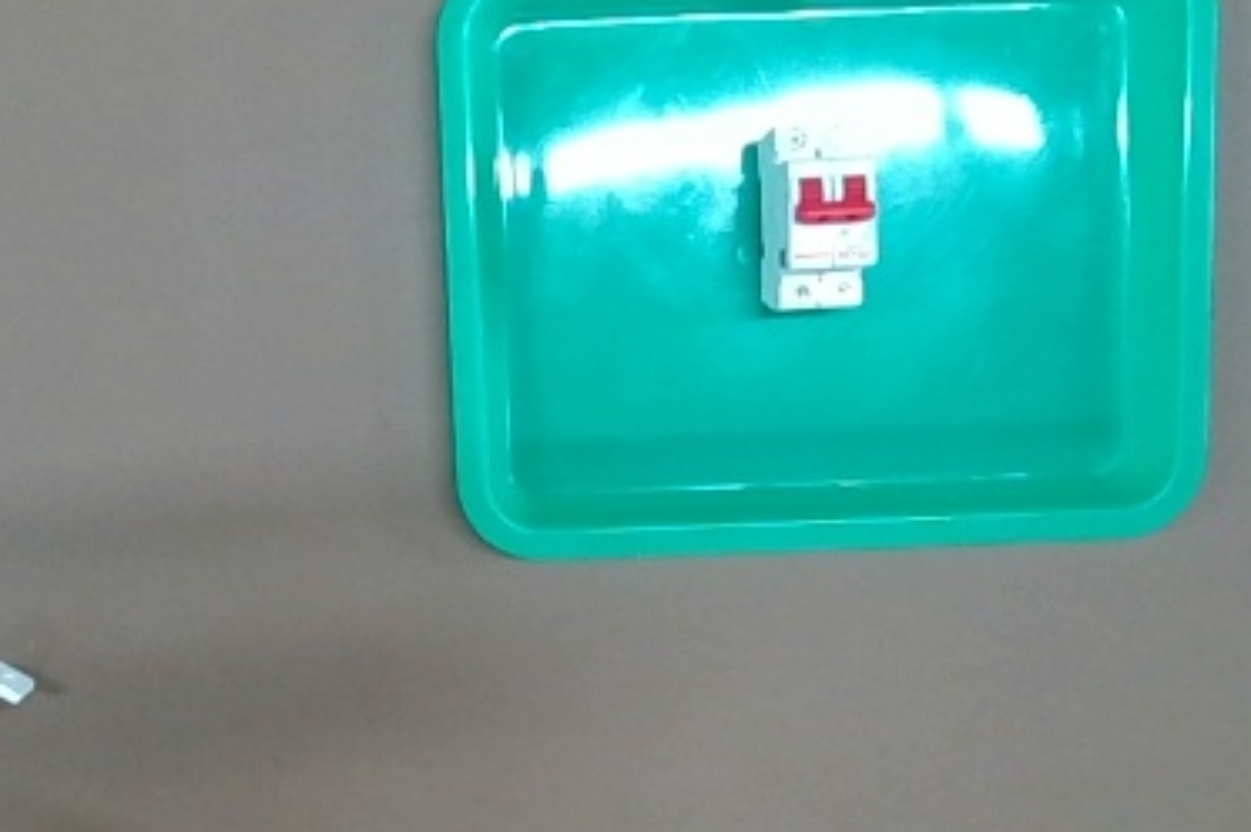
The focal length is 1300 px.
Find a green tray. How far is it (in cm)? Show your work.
Position in the image: (1007, 394)
Endpoints: (446, 258), (1207, 227)
Size in pixels = √((1207 − 446)² + (258 − 227)²) = 762 px
Physical size ≈ 33.0 cm
Distance = focal length × physical size / size in pixels = 1300 × 33.0 / 762 = 56.3 cm
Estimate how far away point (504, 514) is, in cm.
58.2
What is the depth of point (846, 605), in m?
0.608
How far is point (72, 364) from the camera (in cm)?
60.4
